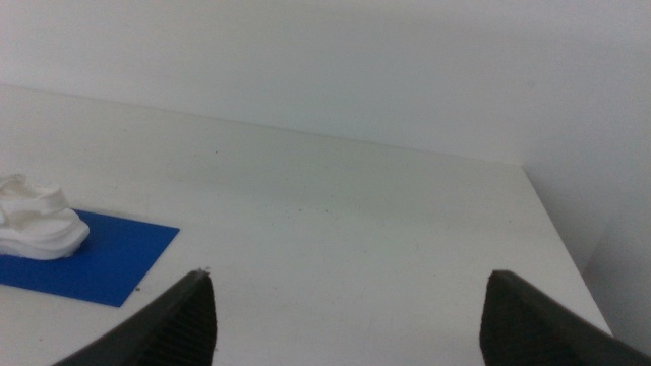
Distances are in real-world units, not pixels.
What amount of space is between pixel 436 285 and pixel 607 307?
0.370m

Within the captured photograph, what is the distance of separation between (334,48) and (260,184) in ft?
0.682

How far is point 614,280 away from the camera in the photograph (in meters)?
0.614

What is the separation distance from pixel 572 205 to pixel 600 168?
64mm

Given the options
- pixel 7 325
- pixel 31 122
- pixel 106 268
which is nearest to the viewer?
pixel 7 325

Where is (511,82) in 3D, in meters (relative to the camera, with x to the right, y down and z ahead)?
(0.233, -0.125, 0.581)

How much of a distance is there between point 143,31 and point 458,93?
1.368 ft

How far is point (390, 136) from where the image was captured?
24.87 inches

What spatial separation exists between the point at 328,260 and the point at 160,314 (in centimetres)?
31.6

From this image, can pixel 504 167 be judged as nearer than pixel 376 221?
No

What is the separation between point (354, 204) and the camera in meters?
0.490

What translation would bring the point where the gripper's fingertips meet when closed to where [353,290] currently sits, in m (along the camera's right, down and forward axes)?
(0.016, 0.056, 0.255)

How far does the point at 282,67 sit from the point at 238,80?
0.210 feet

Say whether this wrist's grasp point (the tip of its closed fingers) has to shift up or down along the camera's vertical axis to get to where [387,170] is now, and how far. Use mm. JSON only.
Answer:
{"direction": "up", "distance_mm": 46}

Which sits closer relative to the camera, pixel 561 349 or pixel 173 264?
pixel 561 349

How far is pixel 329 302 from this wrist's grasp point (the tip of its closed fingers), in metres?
0.248

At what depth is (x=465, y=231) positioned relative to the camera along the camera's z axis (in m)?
0.473

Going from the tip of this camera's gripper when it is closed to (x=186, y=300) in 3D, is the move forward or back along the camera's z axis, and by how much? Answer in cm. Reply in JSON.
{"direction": "back", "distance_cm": 2.4}

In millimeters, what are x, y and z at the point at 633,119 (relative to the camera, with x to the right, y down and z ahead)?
(388, -79, 584)

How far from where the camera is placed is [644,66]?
1.819 ft

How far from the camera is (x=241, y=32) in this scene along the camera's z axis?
58.9 centimetres

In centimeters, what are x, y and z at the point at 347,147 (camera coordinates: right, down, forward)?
(2.9, -4.5, 61.2)

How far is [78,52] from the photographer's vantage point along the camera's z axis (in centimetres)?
63.0

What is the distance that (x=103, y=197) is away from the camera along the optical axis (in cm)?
43.9

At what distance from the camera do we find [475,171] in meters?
0.605

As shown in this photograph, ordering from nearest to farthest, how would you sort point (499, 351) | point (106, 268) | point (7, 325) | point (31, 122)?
point (499, 351)
point (7, 325)
point (106, 268)
point (31, 122)
